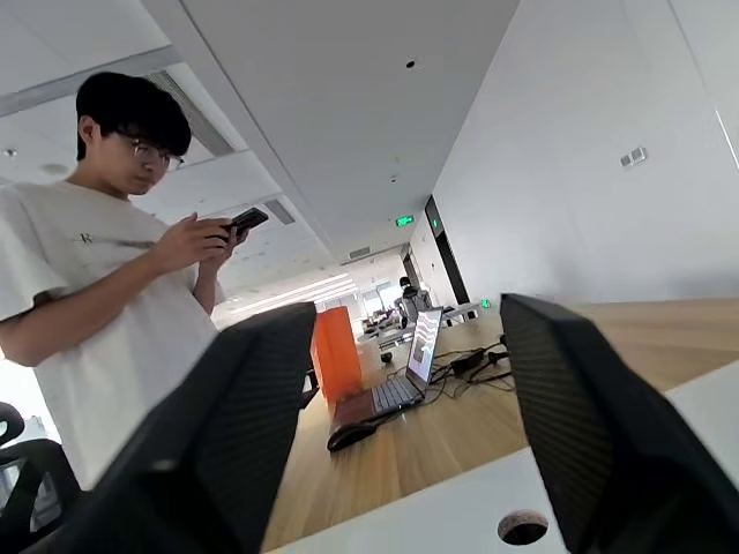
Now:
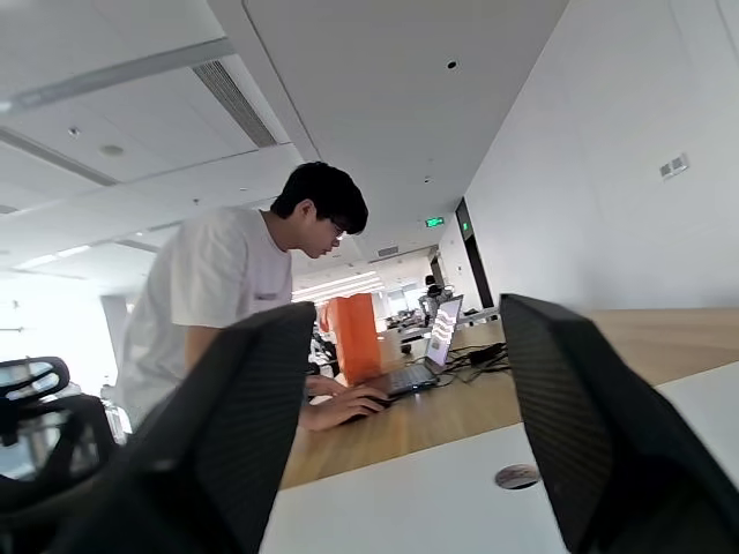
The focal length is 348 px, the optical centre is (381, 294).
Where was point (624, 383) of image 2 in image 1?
on the gripper
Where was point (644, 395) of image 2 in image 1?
on the gripper
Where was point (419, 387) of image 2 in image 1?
[404, 406]
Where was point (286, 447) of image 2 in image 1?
on the gripper
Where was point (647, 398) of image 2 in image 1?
on the gripper
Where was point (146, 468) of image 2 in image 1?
on the gripper
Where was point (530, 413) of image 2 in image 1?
on the gripper
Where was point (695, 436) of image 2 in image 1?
on the gripper
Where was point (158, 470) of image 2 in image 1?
on the gripper
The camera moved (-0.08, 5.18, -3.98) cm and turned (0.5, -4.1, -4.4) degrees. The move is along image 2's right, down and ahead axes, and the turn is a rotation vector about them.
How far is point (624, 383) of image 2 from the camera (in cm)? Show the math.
Same point in image 1: it moves with the camera, so can't triangulate
Estimated depth ≈ 6.4 cm
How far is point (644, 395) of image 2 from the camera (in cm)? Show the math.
Same point in image 1: it moves with the camera, so can't triangulate
Estimated depth ≈ 6.2 cm
